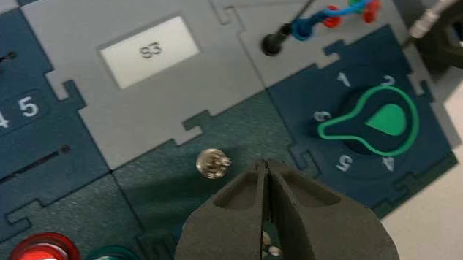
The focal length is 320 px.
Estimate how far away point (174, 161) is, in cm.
17.8
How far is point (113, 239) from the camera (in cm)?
16.9
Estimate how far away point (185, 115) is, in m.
0.18
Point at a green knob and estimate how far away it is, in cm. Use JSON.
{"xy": [374, 120], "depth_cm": 18.3}
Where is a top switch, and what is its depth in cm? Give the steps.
Position in the image: (213, 163)
Edges: (197, 157), (227, 170)
Apparent size = √((227 − 197)² + (170 − 157)²) = 33 px
Physical size ≈ 1.9 cm
Distance = focal length × physical size ÷ apparent size = 320 × 1.9 ÷ 33 = 18.4 cm
